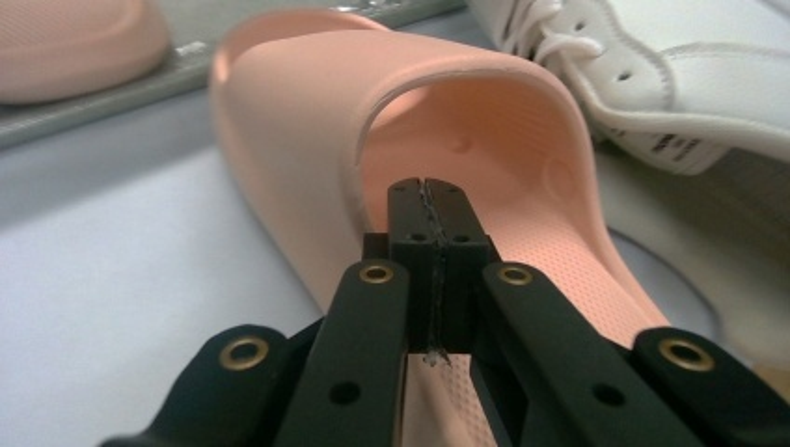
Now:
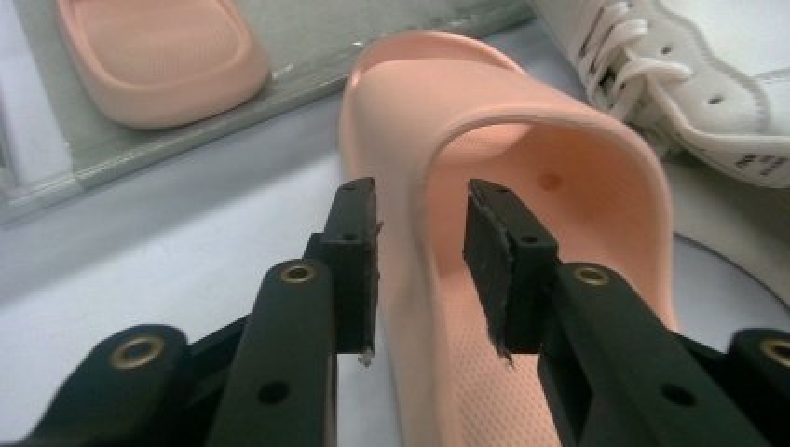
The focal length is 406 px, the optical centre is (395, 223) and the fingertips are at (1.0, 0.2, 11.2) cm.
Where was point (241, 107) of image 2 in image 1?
[131, 83]
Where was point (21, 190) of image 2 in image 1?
out of view
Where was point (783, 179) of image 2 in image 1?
[696, 164]
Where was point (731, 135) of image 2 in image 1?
[639, 112]
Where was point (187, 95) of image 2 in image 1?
[56, 64]
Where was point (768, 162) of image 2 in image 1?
[681, 147]
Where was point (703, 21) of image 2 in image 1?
out of view
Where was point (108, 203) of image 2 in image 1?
out of view
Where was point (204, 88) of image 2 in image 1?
[78, 57]
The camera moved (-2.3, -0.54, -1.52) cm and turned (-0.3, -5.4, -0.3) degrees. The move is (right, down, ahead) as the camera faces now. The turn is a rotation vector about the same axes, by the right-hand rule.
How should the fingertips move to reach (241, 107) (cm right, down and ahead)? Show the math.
Same point in image 1: (131, 83)
Lens distortion: small
Without the rotation = (131, 83) rotated by (0.3, 5.4, 0.3) degrees = (183, 87)
Parallax in x = 183 − 241 = -58 px
Pixels from centre = 183 − 395 = -212 px
Depth = (focal length × move right − pixels from centre × move ahead) / parallax = (406 × (-2.3) − (-212) × (-1.52)) / (-58) = (-933.8 − 322.24) / (-58) = -1256.04 / (-58) = 21.7 cm
Right of the camera = (x − centre x) × depth / focal length = (241 − 395) × 21.7 / 406 = -8.2 cm
Down from the camera = (y − centre y) × depth / focal length = (107 − 223) × 21.7 / 406 = -6.2 cm
Offset = (right, down, depth) − fingertips = (-8.2, -6.2, 21.7) − (1.0, 0.2, 11.2) = (-9.2, -6.4, 10.5) cm
Is that point where the fingertips would close? no
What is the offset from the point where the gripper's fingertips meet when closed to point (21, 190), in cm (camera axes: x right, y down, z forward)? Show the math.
Same point in image 1: out of view, so can't triangulate
Depth ≈ 17.4 cm
Right of the camera ≈ -16.2 cm
Down from the camera ≈ -1.4 cm
Offset = (right, down, depth) − fingertips = (-16.2, -1.4, 17.4) − (1.0, 0.2, 11.2) = (-17.2, -1.6, 6.2) cm
Is that point where the fingertips would close? no
